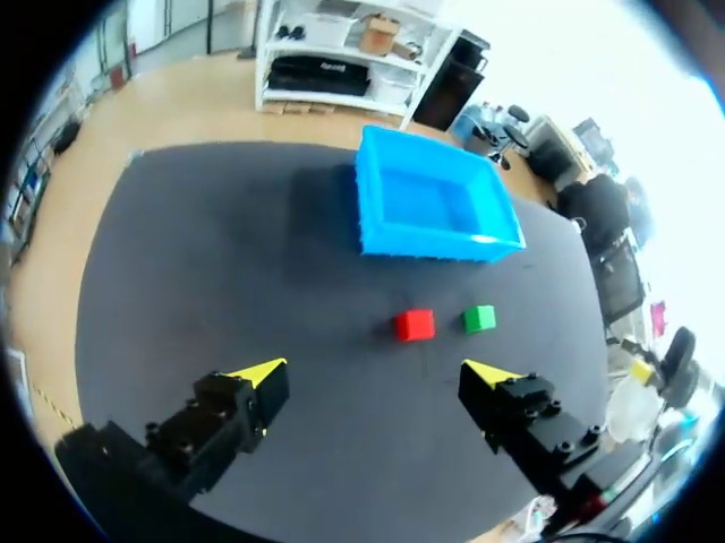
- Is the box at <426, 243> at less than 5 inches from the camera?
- no
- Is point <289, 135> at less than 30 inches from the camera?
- no
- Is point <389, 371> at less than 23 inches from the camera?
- yes
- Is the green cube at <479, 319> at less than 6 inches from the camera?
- no
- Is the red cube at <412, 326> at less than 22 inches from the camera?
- yes
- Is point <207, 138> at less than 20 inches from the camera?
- no
